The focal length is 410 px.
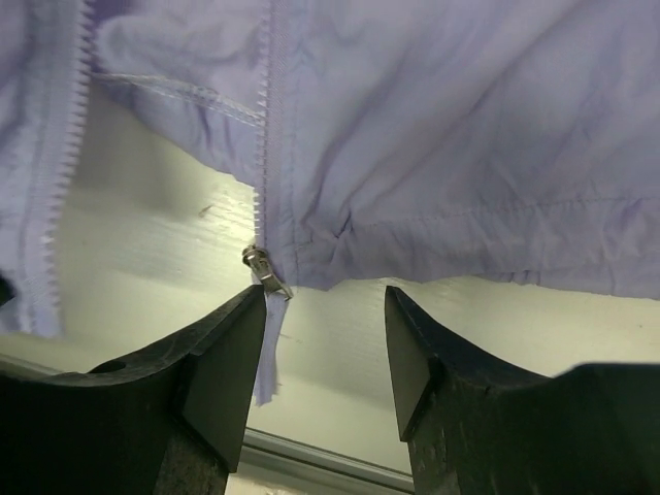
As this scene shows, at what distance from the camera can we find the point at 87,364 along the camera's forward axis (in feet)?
0.657

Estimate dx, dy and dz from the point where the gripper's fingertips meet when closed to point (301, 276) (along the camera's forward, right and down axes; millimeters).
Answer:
(24, -10, -5)

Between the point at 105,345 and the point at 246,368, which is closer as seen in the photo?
the point at 246,368

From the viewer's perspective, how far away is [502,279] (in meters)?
0.170

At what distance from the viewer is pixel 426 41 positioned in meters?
0.123

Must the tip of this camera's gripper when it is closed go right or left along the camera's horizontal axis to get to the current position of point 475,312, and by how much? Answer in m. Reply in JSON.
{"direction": "right", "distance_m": 0.067}

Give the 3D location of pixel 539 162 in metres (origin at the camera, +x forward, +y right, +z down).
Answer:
(0.142, 0.071, -0.029)

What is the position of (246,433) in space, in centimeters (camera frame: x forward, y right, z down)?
(21.2, -4.9, 10.0)

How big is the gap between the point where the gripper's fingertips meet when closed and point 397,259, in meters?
0.036

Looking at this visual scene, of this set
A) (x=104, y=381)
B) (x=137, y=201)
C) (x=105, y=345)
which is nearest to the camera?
(x=104, y=381)

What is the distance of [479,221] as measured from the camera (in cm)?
15.4

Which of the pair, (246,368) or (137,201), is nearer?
(246,368)

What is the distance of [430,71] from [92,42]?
10.9 cm

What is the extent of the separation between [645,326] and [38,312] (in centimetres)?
23.4

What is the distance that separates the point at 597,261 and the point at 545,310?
33mm

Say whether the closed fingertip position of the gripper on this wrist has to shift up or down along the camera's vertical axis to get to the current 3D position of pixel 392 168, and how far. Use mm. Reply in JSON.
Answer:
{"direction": "up", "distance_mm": 46}

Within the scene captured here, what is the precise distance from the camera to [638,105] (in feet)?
0.429

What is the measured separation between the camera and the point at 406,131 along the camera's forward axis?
0.137 metres

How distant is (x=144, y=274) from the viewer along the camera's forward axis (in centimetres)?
18.0

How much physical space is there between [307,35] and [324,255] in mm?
81

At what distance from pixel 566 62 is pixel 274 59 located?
9.5 cm

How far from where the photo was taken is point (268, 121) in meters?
0.142

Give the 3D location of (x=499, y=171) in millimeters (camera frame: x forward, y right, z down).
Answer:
(146, 58, -26)

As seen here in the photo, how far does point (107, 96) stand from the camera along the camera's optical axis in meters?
0.148

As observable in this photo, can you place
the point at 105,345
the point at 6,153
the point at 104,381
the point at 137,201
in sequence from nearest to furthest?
1. the point at 104,381
2. the point at 6,153
3. the point at 137,201
4. the point at 105,345

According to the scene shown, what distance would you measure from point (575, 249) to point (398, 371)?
0.087m

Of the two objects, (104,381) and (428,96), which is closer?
(104,381)
